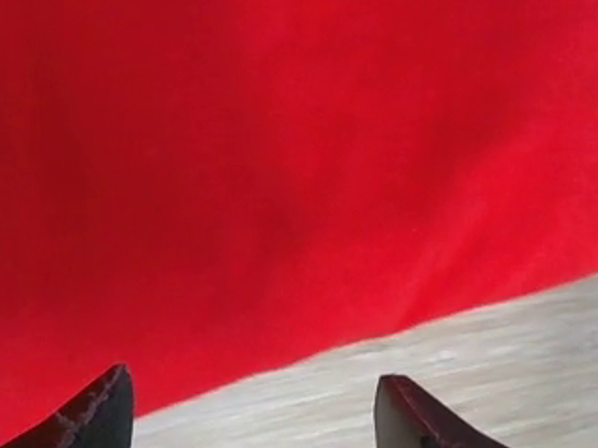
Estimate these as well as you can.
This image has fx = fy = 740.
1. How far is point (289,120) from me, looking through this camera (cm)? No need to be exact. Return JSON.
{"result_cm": 19}
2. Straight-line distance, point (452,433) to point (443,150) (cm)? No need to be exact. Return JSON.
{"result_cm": 11}
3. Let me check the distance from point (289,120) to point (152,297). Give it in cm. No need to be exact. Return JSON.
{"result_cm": 6}
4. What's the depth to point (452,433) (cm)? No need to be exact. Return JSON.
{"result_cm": 10}
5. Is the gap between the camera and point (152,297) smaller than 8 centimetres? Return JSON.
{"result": false}
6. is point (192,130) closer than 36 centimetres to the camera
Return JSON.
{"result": true}
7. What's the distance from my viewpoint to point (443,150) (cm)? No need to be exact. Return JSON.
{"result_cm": 20}
